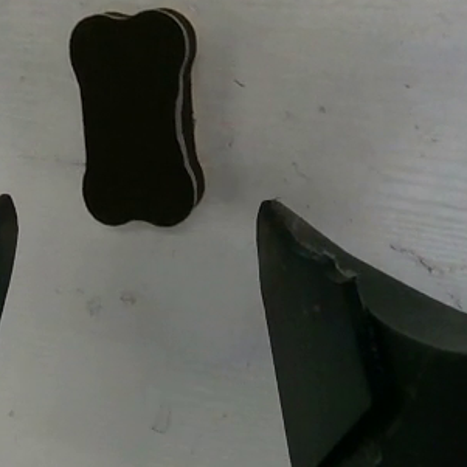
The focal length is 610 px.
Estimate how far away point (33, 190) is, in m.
0.233
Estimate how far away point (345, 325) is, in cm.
8.2
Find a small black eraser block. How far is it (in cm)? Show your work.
Position in the image: (137, 115)
Endpoints: (131, 16), (142, 220)
Span in pixels = √((142 - 131)² + (220 - 16)²) = 204 px
True span ≈ 6.7 cm
Distance from the camera = focal length × true span / span in pixels = 610 × 6.7 / 204 = 20.0 cm
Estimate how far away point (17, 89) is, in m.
0.226
